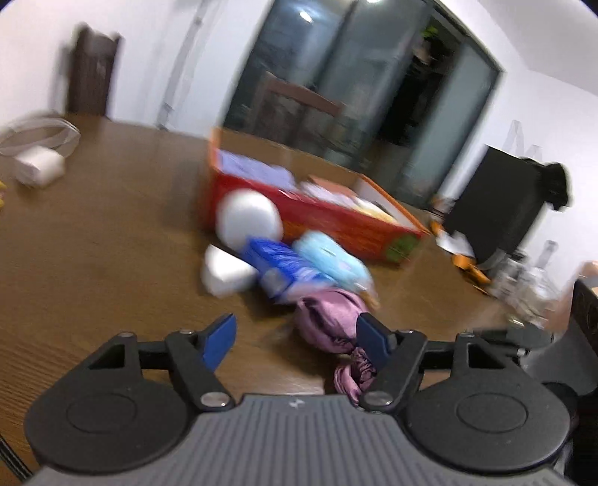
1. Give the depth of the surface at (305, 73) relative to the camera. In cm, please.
176.2 centimetres
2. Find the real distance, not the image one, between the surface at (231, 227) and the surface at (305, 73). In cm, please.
197.4 centimetres
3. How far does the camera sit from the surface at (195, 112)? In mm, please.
1615 millimetres
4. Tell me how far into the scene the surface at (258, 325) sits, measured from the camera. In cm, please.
22.2 centimetres
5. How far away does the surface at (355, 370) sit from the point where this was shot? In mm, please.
188 millimetres
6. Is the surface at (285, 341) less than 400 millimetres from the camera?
yes
